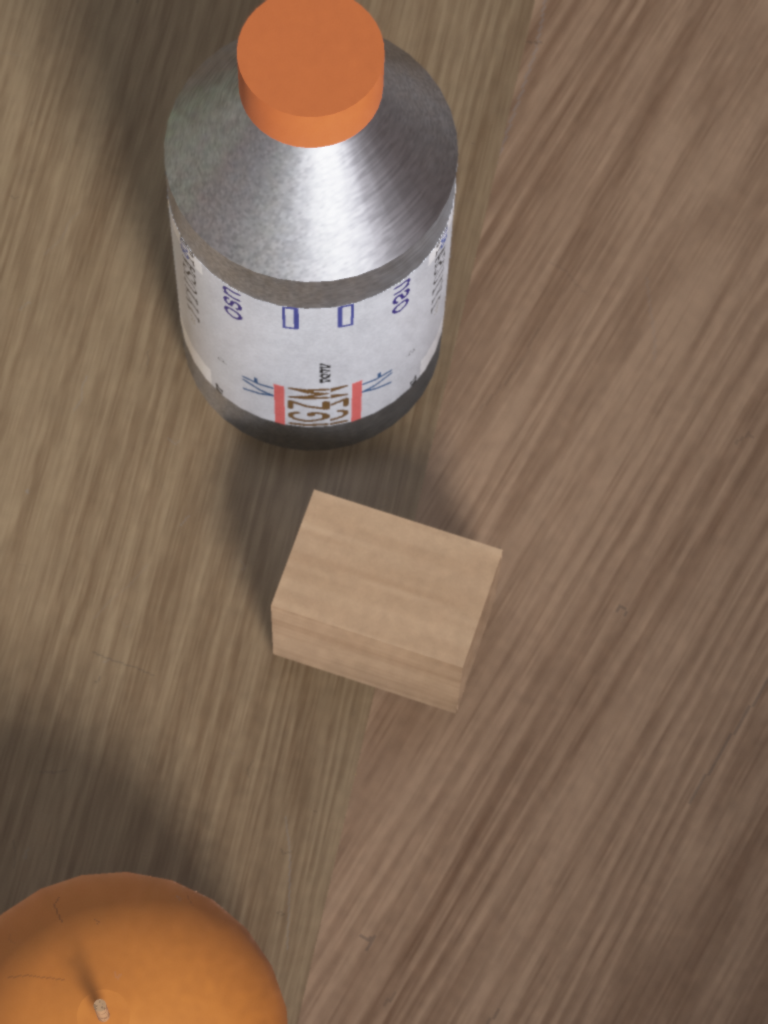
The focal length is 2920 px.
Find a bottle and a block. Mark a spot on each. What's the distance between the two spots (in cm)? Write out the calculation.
Bottle: pixel (311, 225), depth ~ 61.1 cm
Block: pixel (384, 601), depth ~ 65.6 cm
Difference across the image ~ 8.2 cm
Depth difference = 65.6 - 61.1 = 4.5 cm
Straight-line distance = sqrt(difference across the image**2 + depth difference**2) = sqrt(8.2**2 + 4.5**2) = 9.4 cm
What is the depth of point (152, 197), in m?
0.730
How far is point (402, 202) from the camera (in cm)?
61.7
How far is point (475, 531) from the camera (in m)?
0.700
